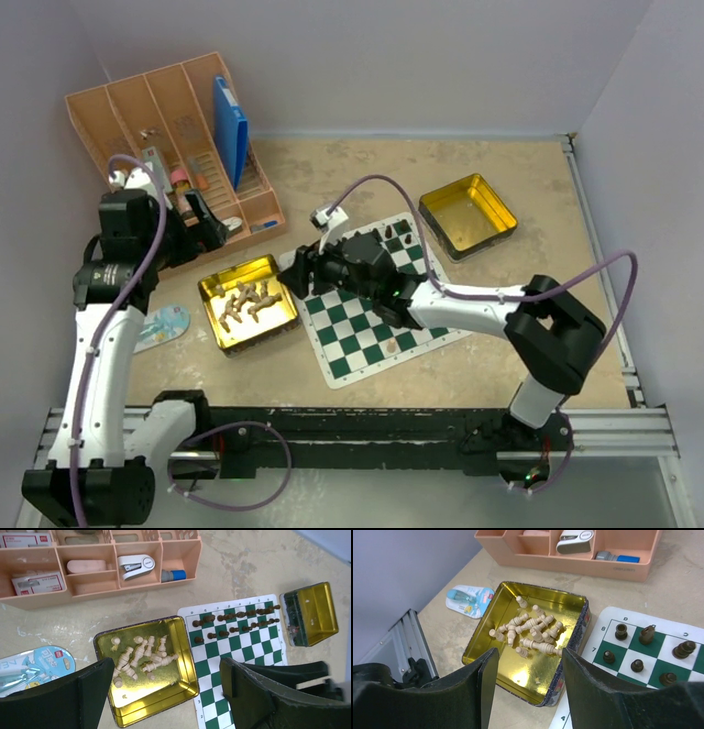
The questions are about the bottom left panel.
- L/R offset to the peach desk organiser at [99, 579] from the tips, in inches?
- left by 5.3 inches
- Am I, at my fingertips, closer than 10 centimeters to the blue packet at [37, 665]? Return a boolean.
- false
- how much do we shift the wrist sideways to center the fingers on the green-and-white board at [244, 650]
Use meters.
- right by 0.187 meters
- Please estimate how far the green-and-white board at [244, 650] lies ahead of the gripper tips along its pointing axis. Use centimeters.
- about 20.4 centimeters
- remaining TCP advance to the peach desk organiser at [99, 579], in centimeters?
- about 20.2 centimeters
